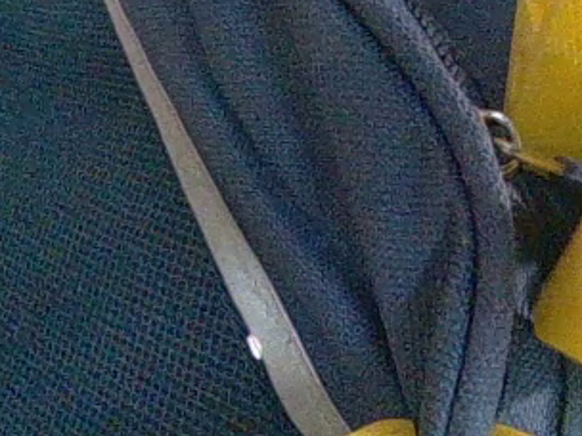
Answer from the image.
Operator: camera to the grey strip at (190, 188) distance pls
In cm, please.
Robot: I'd estimate 14.1 cm.
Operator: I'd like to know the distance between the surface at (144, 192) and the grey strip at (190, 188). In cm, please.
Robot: Around 1.8 cm, point to point.
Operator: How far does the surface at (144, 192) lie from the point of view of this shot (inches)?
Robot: 6.1 in, roughly.
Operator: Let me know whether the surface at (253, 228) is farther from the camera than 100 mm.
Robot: yes
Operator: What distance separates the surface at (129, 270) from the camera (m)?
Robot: 0.150 m.
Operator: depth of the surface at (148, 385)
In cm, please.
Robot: Maybe 13.9 cm.
